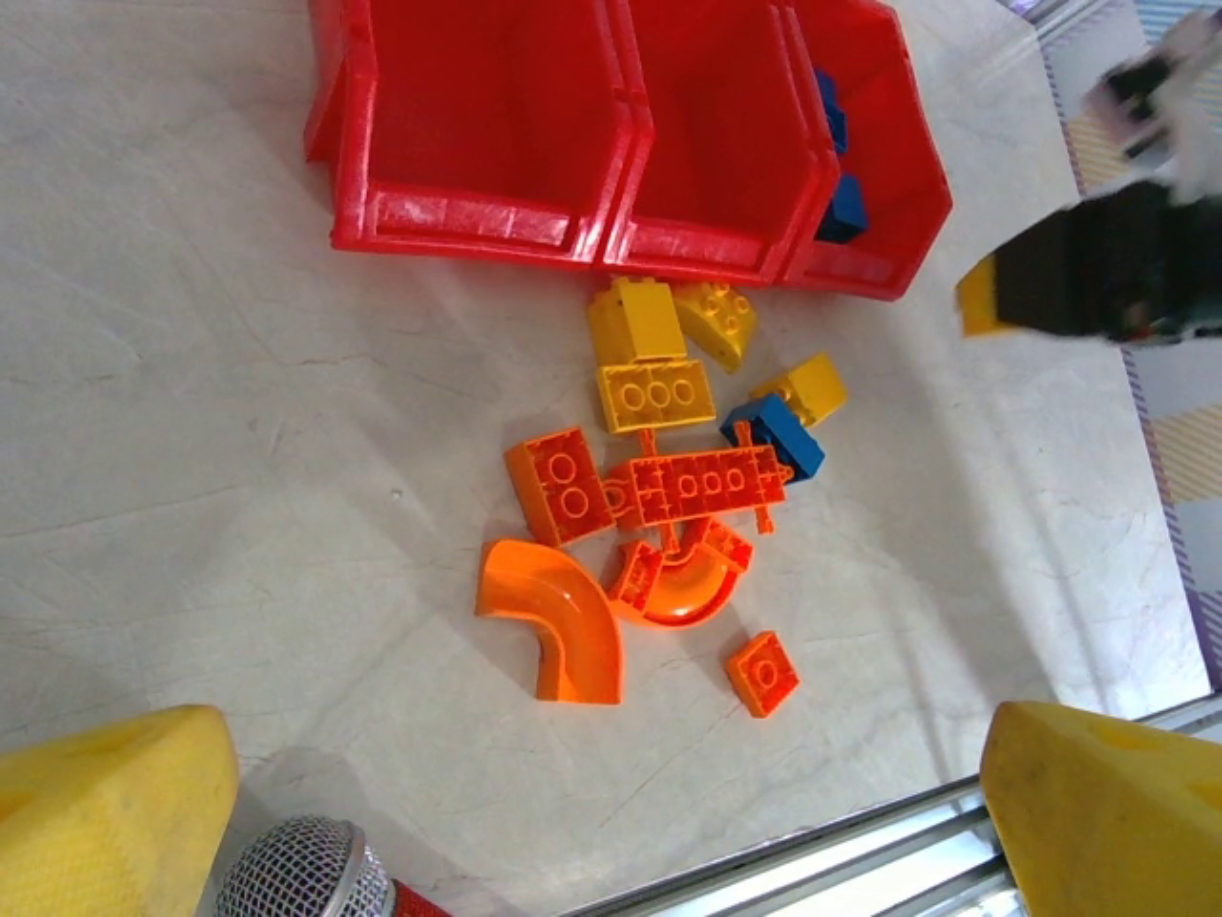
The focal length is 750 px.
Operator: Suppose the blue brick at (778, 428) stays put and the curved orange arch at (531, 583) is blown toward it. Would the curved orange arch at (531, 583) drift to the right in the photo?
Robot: Yes
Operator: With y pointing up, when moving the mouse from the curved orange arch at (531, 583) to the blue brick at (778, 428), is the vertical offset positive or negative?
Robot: Positive
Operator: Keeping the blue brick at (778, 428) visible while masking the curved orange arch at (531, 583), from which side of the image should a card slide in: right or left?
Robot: Left
